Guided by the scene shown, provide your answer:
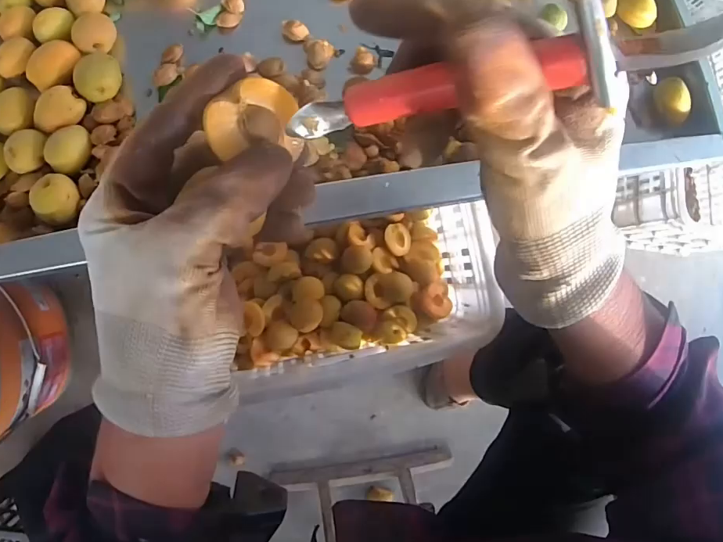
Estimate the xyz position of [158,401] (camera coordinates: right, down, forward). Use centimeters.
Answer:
(-7.8, 5.3, 17.2)

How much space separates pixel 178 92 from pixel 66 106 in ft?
0.665

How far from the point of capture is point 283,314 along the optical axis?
0.573 m

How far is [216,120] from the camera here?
0.611 ft

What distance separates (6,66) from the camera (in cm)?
29.7

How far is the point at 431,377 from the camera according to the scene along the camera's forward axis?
0.777m

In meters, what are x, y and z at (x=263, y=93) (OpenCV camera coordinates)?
(-0.040, -0.075, 0.190)

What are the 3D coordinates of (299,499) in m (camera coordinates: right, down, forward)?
(-0.088, 0.383, 0.733)

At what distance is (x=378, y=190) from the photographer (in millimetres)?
323

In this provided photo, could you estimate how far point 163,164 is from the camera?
0.192m

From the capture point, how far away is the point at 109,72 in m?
0.318

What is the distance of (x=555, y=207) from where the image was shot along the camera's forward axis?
159 mm

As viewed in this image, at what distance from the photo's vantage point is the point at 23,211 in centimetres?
31.0
